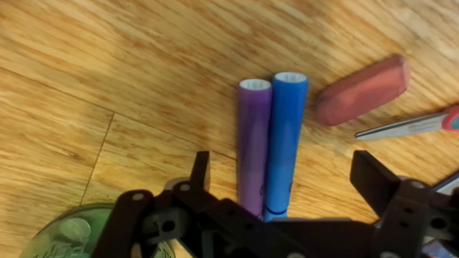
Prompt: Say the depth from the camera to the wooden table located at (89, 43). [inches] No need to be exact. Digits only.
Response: 5

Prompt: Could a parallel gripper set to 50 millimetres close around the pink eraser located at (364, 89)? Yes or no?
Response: Yes

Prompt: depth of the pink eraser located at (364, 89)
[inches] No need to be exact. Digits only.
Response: 5

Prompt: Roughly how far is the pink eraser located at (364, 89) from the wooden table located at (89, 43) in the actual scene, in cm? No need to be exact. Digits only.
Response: 14

